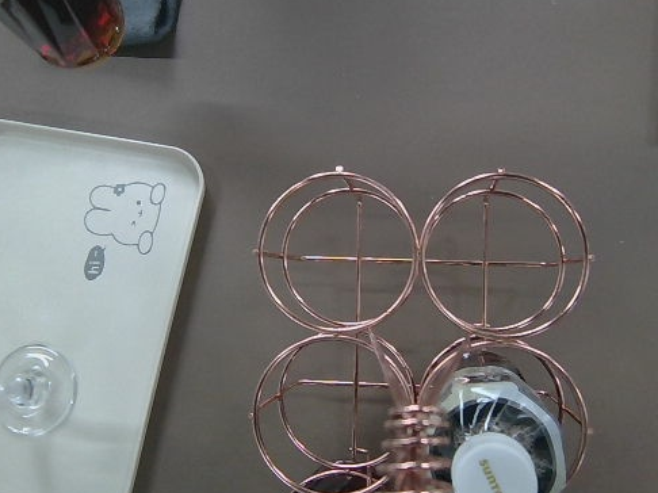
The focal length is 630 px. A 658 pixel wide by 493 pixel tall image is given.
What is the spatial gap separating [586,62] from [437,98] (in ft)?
0.391

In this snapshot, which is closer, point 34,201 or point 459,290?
point 459,290

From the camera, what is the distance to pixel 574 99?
48.5 cm

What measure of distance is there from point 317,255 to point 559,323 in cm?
18.8

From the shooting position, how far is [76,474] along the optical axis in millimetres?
481

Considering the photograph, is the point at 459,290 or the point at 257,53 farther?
the point at 257,53

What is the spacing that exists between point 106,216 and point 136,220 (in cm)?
2.6

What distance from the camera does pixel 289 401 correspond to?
471 millimetres

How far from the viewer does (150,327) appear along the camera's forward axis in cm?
49.7

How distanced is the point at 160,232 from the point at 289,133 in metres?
0.131

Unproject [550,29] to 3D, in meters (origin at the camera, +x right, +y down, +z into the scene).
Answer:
(0.177, -0.174, 0.500)

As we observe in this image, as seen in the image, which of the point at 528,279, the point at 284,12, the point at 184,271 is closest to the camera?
the point at 528,279

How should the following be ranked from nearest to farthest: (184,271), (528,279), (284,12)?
1. (528,279)
2. (184,271)
3. (284,12)

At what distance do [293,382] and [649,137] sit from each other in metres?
0.328

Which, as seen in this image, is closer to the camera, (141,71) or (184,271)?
(184,271)

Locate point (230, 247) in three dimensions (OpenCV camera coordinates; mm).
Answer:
(-77, 1, 502)

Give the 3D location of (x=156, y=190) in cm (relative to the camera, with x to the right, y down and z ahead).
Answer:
(-14.0, -4.6, 52.1)

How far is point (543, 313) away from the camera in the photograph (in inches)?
17.98

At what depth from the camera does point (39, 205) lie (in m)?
0.533

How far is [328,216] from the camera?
1.627 ft

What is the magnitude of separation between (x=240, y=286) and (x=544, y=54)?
0.303 m

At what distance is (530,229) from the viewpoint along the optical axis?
470 mm

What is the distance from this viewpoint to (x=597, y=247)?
46.0cm
